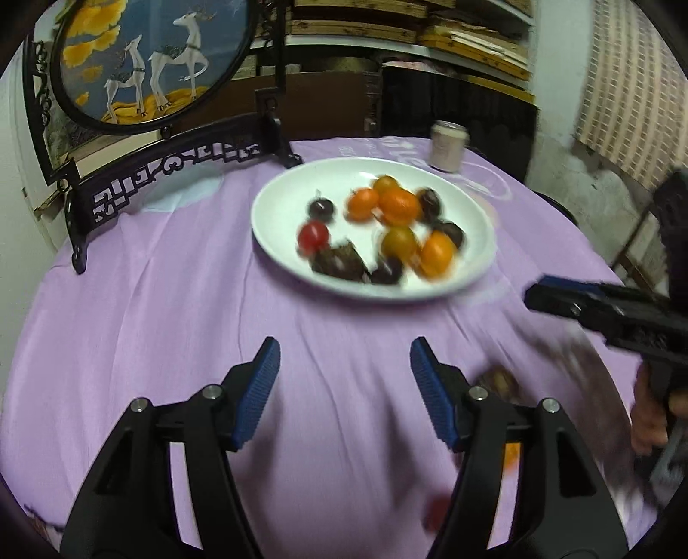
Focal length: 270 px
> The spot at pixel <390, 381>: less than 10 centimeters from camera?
Nope.
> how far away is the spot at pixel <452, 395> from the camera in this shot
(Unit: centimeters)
7.6 centimeters.
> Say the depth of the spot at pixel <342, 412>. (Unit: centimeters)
15.0 centimeters.
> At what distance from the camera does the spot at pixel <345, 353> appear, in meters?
0.181 meters.
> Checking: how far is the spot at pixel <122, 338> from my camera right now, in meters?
0.165 meters.
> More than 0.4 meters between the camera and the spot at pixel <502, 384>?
Nope.
